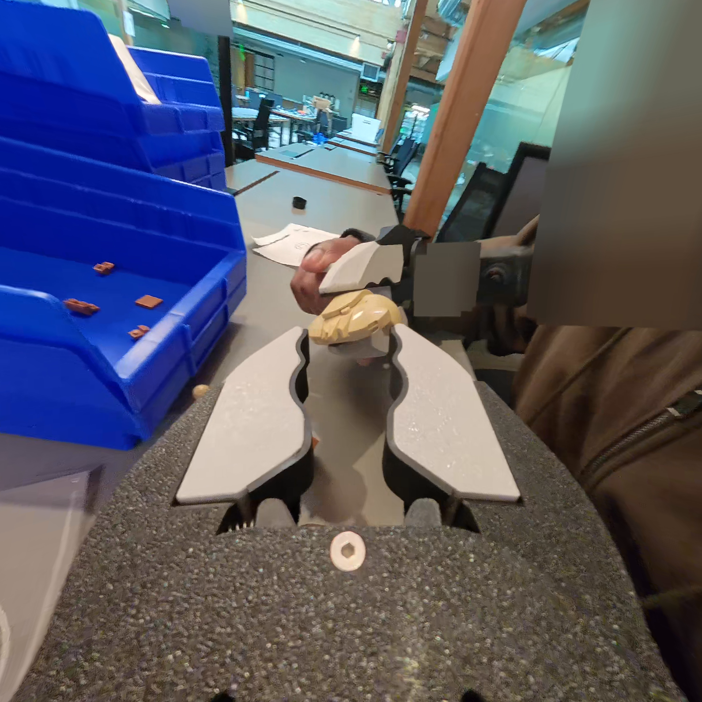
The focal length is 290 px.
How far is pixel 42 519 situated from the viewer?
161 mm

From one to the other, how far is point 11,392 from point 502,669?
0.237 metres

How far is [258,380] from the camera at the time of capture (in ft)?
0.308

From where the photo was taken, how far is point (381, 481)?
0.748 ft

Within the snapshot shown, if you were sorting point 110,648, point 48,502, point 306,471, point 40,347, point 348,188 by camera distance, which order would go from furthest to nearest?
point 348,188 → point 48,502 → point 40,347 → point 306,471 → point 110,648

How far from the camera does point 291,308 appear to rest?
389 millimetres

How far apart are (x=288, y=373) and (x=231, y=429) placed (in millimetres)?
26

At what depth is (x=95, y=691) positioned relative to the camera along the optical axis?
0.120 ft

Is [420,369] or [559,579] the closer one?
[559,579]

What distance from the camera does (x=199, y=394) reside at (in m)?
0.187

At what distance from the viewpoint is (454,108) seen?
1.356 m

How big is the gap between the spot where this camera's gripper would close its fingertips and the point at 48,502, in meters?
0.198

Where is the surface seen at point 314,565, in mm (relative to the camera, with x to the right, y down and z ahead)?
(-6, 35, 48)

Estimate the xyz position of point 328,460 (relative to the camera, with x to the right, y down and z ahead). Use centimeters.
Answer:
(-1.8, 8.6, 23.1)

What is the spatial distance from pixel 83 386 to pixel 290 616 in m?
0.170

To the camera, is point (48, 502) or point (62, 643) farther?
point (48, 502)

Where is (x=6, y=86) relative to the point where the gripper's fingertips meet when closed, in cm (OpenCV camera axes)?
(-29.1, -21.4, 10.5)

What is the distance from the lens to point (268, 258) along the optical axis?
1.604ft

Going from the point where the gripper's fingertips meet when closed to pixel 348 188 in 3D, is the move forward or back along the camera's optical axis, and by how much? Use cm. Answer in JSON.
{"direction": "forward", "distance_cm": 138.2}

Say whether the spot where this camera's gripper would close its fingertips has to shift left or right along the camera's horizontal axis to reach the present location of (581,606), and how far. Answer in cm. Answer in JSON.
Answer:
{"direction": "right", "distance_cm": 3.7}

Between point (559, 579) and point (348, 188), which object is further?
point (348, 188)

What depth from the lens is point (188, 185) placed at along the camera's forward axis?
10.87 inches

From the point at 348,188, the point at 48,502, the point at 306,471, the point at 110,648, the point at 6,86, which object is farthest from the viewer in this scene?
the point at 348,188

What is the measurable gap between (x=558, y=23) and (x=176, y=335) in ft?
18.589

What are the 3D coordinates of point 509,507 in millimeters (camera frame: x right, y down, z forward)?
(32, 32, 60)

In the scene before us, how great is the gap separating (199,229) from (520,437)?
0.328 metres

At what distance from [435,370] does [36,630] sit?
206 mm
